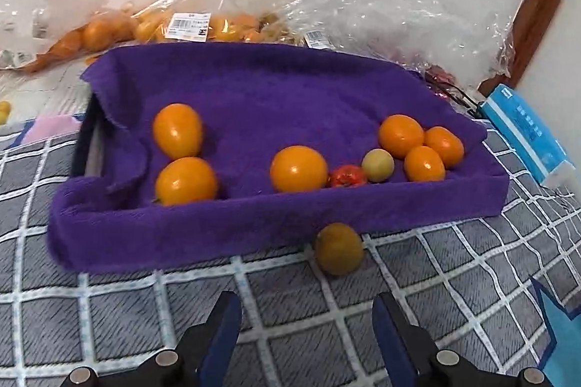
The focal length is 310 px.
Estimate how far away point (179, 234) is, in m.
0.129
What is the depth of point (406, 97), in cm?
31.8
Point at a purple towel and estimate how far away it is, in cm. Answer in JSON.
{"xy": [260, 100], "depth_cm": 25.4}
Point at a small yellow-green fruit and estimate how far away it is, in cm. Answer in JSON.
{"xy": [377, 165], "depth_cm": 21.1}
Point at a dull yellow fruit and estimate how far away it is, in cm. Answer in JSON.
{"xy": [338, 246], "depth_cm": 15.7}
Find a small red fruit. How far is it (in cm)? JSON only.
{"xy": [349, 174], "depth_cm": 18.8}
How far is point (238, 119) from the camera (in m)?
0.229
